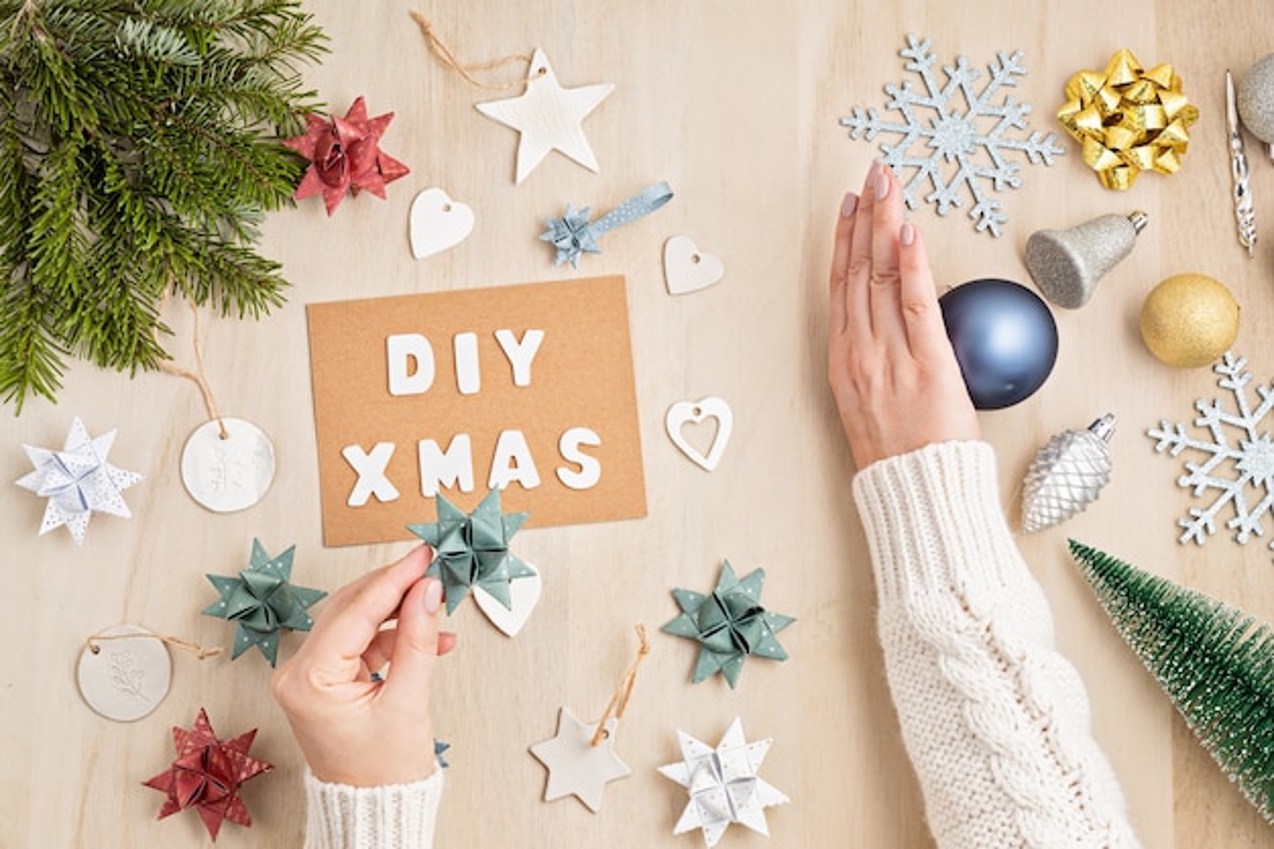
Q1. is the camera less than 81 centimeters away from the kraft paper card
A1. No

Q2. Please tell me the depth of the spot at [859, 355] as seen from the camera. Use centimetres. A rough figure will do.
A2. 110 centimeters

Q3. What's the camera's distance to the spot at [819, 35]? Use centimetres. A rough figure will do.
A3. 114 centimeters

